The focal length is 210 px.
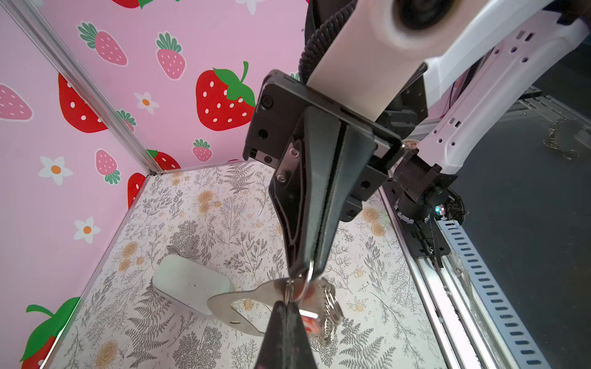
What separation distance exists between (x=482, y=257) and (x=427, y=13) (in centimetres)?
48.4

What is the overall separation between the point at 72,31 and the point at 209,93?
0.303m

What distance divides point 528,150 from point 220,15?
811 mm

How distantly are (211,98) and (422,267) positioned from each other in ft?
2.103

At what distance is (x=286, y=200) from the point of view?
0.435 feet

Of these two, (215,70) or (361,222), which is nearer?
(361,222)

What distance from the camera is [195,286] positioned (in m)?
0.398

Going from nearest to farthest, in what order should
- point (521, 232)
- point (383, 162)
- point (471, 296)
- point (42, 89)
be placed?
point (383, 162) < point (471, 296) < point (521, 232) < point (42, 89)

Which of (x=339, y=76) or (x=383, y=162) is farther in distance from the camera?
(x=383, y=162)

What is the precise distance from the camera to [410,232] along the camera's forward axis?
43.8cm

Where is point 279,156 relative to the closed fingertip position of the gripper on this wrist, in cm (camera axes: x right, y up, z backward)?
(-0.5, 7.7, -5.8)

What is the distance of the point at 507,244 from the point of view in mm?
401

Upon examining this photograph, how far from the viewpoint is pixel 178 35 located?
18.93 inches

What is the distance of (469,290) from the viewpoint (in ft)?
1.196

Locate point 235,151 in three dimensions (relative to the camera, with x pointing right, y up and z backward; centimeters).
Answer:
(-17.9, 13.8, -71.8)

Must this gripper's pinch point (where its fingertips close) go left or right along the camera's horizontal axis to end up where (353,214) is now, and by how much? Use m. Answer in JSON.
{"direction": "right", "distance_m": 0.054}

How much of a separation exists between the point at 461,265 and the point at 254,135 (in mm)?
461

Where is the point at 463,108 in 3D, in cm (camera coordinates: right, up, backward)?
(26.0, 11.8, -30.4)

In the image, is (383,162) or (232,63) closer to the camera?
(383,162)

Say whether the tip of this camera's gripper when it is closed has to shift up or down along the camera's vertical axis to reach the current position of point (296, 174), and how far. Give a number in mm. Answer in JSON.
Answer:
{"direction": "up", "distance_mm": 62}

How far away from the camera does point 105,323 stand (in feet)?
1.408

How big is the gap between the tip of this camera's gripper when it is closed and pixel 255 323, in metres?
0.344

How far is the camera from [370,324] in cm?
35.8

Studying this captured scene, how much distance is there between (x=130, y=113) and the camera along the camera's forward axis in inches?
24.09

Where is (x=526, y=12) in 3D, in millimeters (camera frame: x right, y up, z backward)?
(227, 161, -198)

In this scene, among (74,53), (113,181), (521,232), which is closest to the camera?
(521,232)
